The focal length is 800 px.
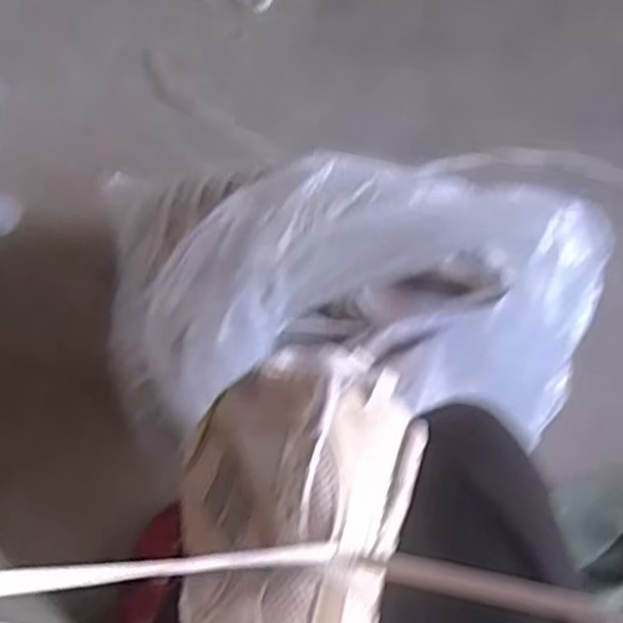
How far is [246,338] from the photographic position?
67.7cm

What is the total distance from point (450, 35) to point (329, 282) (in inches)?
27.01

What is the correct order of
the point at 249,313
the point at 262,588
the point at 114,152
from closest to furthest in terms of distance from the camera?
the point at 262,588 → the point at 249,313 → the point at 114,152

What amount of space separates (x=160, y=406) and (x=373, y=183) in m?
0.293

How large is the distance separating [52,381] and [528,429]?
563 mm

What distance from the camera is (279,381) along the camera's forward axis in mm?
450

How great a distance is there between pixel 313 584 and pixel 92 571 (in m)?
0.133

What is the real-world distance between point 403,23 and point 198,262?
25.45 inches

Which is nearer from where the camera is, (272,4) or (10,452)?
(10,452)

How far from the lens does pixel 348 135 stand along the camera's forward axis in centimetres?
109.9

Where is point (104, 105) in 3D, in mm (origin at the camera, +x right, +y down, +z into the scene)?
(-287, -283, 1139)

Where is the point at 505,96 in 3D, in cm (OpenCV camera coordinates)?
(27.3, -30.0, 114.9)

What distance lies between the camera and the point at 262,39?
1205 millimetres

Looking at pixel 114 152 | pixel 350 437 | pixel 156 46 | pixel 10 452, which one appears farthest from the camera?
pixel 156 46

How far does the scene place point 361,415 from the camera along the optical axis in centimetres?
43.1

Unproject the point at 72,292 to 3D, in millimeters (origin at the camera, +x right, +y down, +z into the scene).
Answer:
(-290, -22, 981)

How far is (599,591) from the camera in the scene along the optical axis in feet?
2.365

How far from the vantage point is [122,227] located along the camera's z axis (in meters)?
0.897

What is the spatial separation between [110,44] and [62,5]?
0.110 meters

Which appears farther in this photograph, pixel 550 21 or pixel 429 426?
pixel 550 21

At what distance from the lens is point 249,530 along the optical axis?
39.5 centimetres

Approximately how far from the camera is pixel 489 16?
1.231 meters

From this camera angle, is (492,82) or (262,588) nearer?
(262,588)
